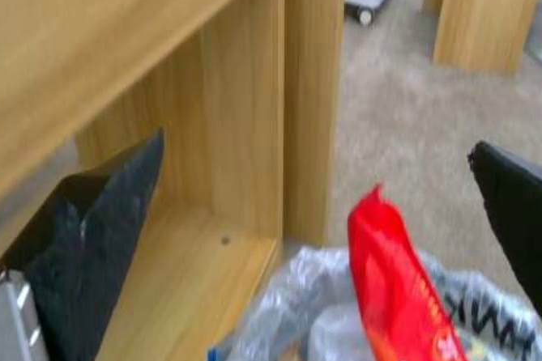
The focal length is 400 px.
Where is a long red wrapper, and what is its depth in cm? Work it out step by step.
Pixel: (407, 315)
Edges: (364, 328), (437, 294)
Size in the image = √((437 − 364)² + (328 − 294)²) = 81 px
True size ≈ 5.8 cm
Depth = focal length × true size / size in the image = 400 × 5.8 / 81 = 28.6 cm
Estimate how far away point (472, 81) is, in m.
1.13
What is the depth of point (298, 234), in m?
0.73
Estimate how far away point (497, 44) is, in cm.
113.4
